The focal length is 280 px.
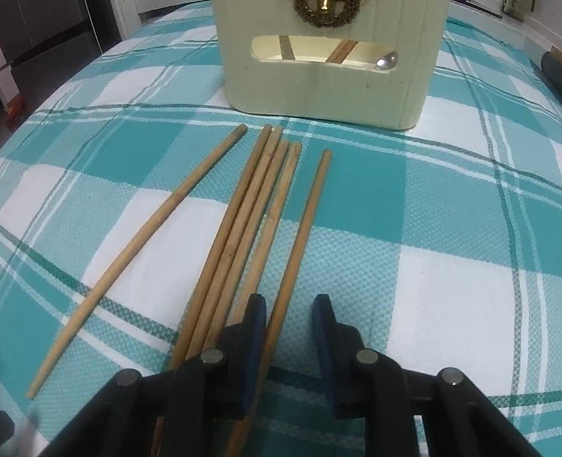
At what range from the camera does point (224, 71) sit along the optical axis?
18.8cm

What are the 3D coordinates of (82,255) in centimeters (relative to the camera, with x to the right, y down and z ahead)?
(-12.5, 1.7, 14.6)

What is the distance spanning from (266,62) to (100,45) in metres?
0.85

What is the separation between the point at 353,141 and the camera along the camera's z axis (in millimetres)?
186

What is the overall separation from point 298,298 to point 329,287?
0.02 metres

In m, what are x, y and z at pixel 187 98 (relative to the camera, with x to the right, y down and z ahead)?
(-0.088, -0.121, 0.234)

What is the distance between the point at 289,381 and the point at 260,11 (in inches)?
7.95

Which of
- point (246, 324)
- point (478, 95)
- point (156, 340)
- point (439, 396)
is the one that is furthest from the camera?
point (478, 95)

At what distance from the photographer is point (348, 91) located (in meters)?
0.17

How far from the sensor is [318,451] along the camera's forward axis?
3.49 inches

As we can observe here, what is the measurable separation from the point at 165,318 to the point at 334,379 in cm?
8.7

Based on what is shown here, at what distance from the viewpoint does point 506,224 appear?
0.14m

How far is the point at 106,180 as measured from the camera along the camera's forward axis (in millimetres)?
181

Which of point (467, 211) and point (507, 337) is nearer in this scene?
point (507, 337)

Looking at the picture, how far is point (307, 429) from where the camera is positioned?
9.5cm

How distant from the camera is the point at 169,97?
0.24 meters

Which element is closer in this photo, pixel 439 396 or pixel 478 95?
pixel 439 396
